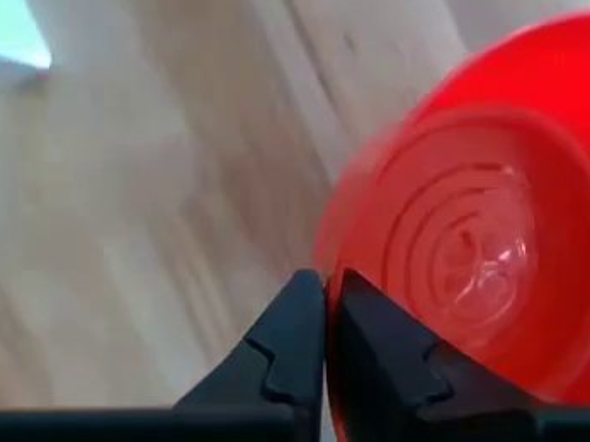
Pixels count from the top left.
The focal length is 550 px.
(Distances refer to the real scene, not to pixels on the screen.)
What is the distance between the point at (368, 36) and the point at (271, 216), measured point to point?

6.3 cm

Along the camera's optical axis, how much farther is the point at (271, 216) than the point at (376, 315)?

9.2 cm

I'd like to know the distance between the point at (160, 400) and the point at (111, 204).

6.6 cm

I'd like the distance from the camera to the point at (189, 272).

17.6 cm

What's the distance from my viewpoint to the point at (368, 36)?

16.9 cm

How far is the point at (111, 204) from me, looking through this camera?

17.2 cm

